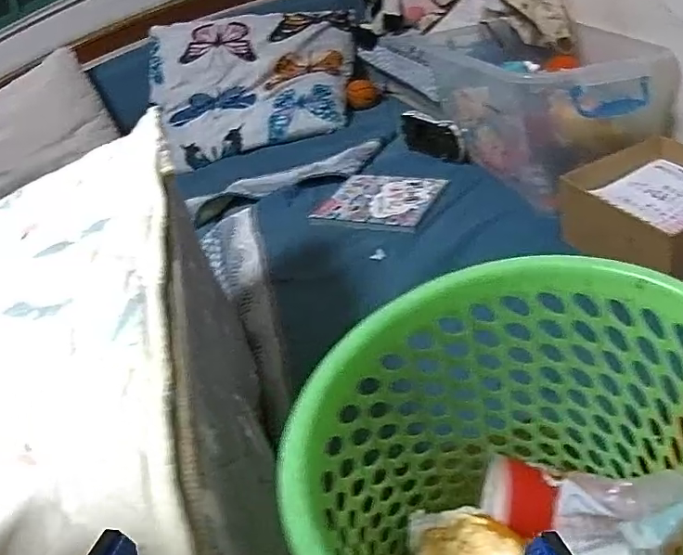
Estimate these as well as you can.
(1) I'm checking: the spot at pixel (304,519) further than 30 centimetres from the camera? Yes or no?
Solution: no
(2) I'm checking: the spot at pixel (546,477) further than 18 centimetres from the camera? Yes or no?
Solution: yes
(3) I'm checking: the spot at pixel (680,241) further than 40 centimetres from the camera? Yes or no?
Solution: yes
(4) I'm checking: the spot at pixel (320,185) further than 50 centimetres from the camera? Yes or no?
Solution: yes
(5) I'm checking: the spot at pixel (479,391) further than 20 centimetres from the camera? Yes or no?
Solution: yes
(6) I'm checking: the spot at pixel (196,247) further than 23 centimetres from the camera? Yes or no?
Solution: yes
